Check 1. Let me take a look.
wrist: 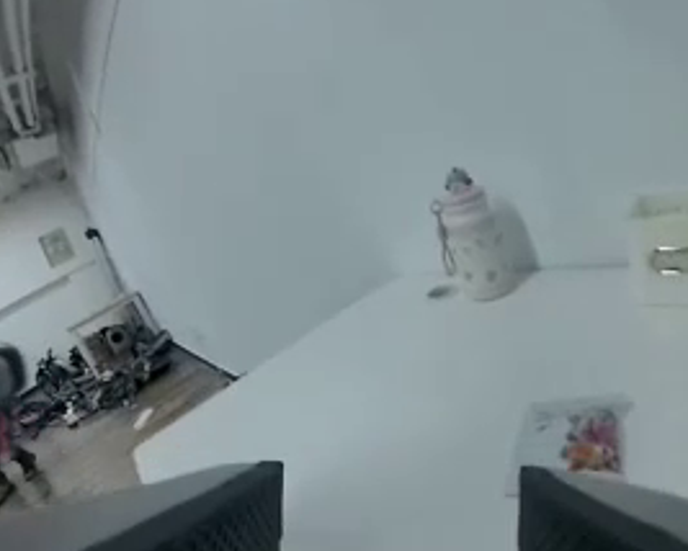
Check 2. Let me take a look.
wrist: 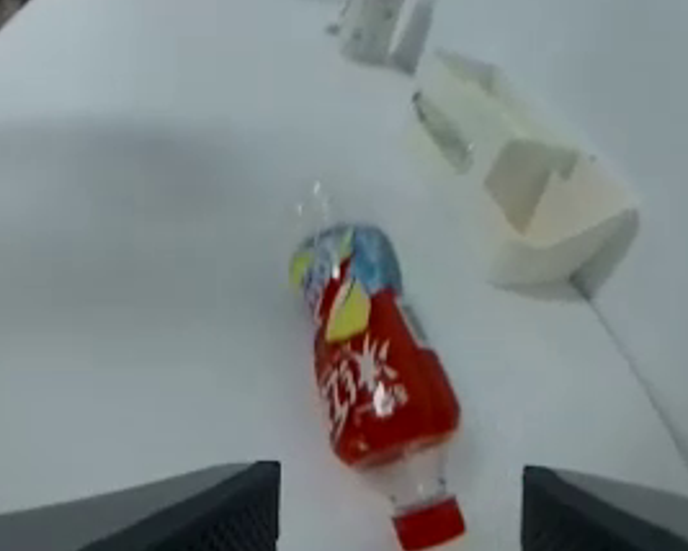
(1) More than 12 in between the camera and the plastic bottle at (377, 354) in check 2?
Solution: no
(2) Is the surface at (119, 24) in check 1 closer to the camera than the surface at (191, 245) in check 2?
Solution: no
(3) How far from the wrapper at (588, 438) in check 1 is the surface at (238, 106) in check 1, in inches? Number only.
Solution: 44.3
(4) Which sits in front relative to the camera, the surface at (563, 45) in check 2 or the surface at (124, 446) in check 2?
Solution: surface at (124, 446) in check 2
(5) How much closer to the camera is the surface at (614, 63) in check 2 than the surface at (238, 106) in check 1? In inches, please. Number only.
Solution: 30.6
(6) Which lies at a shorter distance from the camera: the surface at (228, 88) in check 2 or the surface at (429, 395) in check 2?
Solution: surface at (429, 395) in check 2
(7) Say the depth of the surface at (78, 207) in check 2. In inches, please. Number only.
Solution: 9.8
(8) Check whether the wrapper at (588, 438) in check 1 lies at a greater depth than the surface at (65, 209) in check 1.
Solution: no
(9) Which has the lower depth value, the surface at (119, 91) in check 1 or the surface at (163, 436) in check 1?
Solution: surface at (163, 436) in check 1
